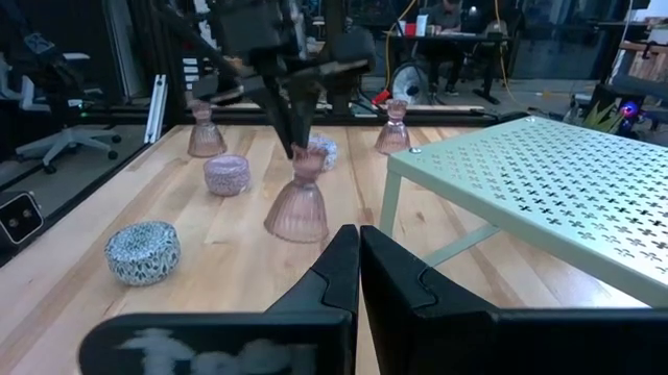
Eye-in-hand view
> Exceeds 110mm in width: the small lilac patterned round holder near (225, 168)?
no
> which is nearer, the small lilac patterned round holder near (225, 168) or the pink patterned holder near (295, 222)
the pink patterned holder
